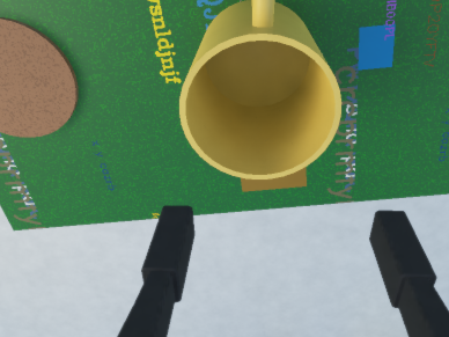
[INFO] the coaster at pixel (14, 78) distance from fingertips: 229 mm
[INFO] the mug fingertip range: 150 mm
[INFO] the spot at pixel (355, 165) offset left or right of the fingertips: 70 mm right
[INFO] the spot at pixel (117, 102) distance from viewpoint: 268 mm
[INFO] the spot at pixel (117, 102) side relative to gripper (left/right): left
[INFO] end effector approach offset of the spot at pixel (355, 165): 154 mm
